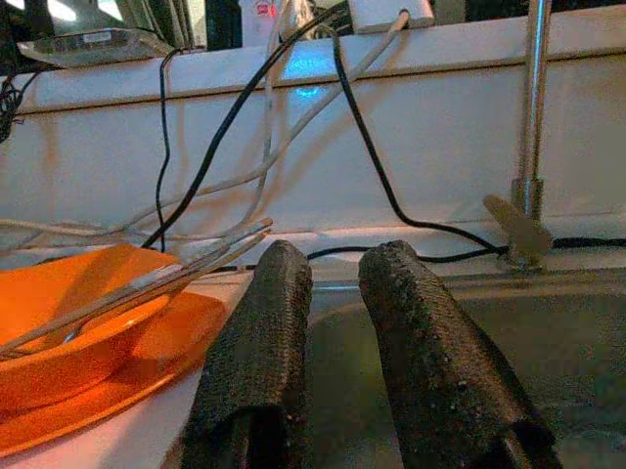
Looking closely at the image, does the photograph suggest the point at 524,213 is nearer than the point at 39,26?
Yes

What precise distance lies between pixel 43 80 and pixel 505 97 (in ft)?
1.57

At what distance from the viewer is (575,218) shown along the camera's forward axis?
0.42 meters

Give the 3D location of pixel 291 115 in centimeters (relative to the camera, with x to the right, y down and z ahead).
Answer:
(-2.2, -11.8, 40.5)

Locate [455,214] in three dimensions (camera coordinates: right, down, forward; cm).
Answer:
(15.3, -1.6, 42.1)

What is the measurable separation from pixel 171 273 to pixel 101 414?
0.305 ft

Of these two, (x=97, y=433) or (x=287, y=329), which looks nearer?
(x=287, y=329)

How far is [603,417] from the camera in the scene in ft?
1.20

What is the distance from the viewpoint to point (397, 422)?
7.7cm

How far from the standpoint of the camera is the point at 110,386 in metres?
0.25

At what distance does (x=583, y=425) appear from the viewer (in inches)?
14.52

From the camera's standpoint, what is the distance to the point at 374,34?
36.5cm

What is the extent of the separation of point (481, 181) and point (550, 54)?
0.13 metres

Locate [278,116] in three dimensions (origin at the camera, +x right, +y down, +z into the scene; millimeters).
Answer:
(-36, -117, 407)

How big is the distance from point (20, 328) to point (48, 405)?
9.9 cm

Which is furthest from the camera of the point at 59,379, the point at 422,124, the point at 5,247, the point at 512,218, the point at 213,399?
the point at 5,247

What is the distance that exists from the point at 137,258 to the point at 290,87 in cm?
22.4

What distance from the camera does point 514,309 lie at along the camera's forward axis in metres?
0.35

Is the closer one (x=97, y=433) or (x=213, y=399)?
(x=213, y=399)

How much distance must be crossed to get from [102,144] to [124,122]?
0.04 metres

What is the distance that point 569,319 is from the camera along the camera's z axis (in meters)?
0.35

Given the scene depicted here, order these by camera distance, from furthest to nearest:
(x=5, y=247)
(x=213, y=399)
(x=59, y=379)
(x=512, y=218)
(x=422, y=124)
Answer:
(x=5, y=247)
(x=422, y=124)
(x=512, y=218)
(x=59, y=379)
(x=213, y=399)

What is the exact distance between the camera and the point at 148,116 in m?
0.42
